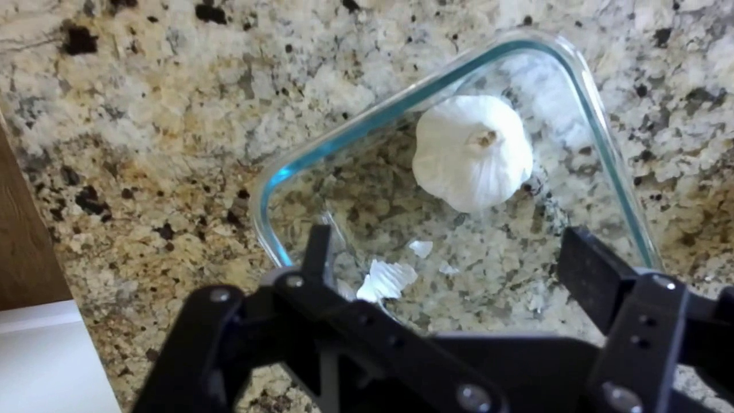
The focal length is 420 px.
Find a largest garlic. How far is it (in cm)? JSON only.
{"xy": [472, 159], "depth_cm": 20.4}
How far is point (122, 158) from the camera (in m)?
0.258
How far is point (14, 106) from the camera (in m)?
0.251
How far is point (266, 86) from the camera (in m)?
0.242
